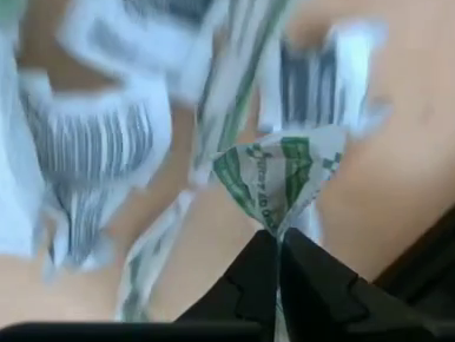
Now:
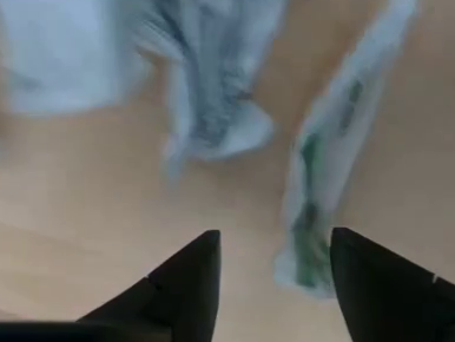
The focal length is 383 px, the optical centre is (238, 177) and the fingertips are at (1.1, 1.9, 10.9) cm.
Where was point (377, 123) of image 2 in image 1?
[177, 248]
